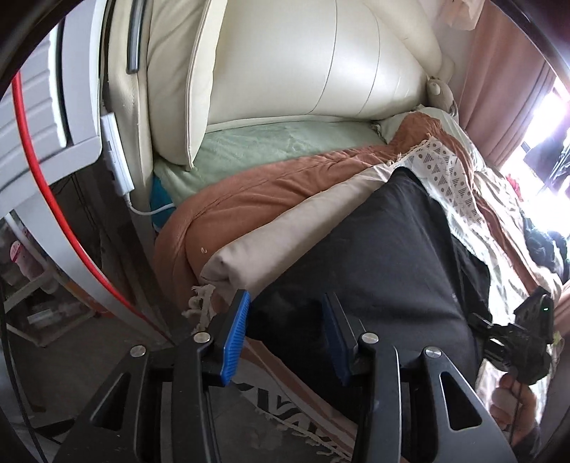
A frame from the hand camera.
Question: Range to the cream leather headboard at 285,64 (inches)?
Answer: 10.7 inches

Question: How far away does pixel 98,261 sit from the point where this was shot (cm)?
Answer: 29.8 centimeters

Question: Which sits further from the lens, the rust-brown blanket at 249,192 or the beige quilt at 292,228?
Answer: the rust-brown blanket

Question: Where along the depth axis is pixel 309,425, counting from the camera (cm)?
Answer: 20.7 centimeters

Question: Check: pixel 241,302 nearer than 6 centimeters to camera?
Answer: no

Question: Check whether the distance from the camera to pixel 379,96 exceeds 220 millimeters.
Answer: yes

